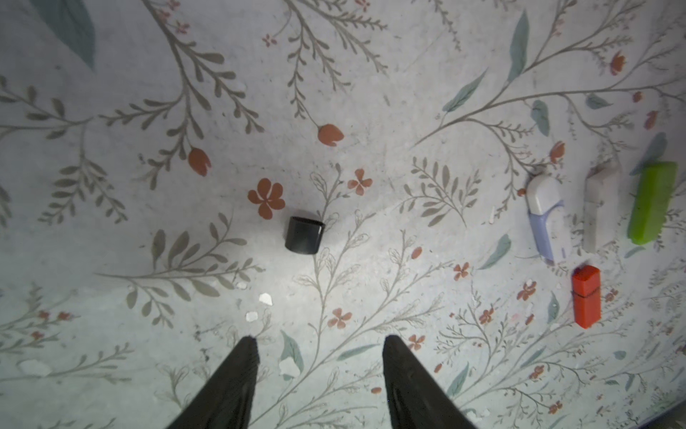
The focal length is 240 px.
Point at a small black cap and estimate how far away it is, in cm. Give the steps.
Location: (304, 235)
Edge pixels: (300, 254), (308, 218)
Size in pixels = √((308 - 300)² + (254 - 218)²) = 37 px
Actual size ≈ 1.7 cm
Distance = focal length · actual size / size in pixels = 240 · 1.7 / 37 = 11.0 cm
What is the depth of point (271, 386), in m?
0.148
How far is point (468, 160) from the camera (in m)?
0.137
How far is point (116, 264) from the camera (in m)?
0.107
